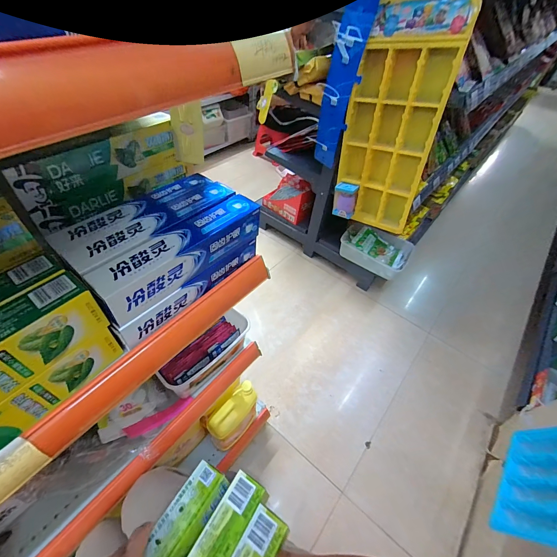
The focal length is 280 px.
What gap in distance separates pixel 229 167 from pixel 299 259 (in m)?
0.797

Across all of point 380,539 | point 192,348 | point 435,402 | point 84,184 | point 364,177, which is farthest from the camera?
point 435,402

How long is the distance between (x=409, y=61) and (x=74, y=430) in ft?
3.083

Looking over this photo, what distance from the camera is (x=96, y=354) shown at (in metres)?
0.306

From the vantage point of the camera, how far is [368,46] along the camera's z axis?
71.0 cm

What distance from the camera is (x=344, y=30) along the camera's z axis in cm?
69.6

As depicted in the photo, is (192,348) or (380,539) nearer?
(192,348)

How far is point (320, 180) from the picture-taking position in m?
1.212

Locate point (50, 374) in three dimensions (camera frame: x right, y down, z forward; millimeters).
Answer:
(-229, 96, 270)

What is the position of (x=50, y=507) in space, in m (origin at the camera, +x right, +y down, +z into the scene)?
(-0.382, 0.382, 0.446)

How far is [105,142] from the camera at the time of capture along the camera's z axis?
0.347 meters

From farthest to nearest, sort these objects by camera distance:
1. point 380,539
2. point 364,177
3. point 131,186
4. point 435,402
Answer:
point 435,402 > point 364,177 > point 380,539 > point 131,186

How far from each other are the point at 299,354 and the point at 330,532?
629mm

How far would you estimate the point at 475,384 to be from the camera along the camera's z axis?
1178 mm

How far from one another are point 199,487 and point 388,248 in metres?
1.241

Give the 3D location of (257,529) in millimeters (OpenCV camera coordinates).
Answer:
(-27, 302, 338)

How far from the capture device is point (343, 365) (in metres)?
1.304

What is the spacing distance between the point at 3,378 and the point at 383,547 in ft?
3.260

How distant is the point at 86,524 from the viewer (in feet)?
1.446

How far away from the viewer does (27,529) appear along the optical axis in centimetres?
42.8

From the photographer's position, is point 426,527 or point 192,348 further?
point 426,527

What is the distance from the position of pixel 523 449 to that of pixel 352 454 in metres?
0.498

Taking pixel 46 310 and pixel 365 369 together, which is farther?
pixel 365 369
